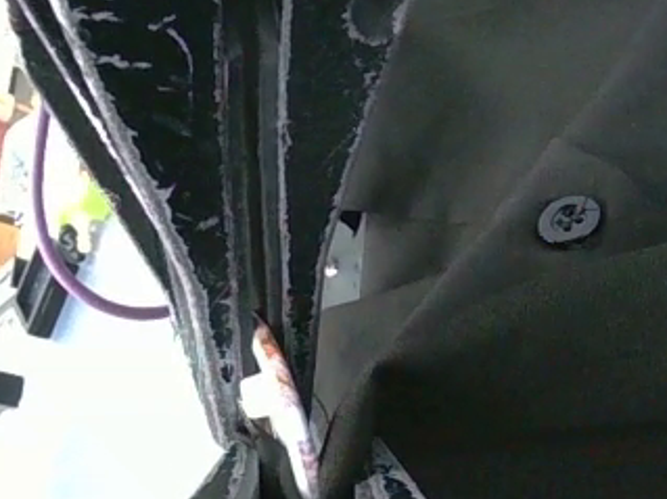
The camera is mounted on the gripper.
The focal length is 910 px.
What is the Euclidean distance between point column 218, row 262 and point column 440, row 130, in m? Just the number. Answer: 0.287
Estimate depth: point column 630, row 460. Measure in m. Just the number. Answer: 0.153
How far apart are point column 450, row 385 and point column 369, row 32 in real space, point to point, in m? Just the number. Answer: 0.072
